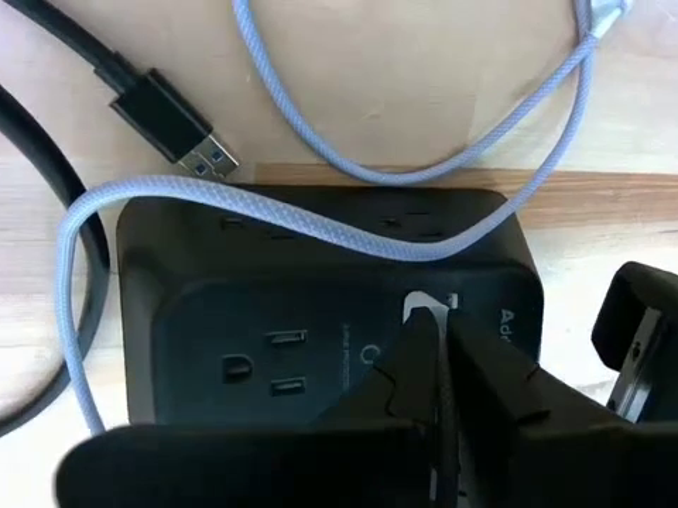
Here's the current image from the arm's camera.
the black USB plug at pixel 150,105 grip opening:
1.5cm
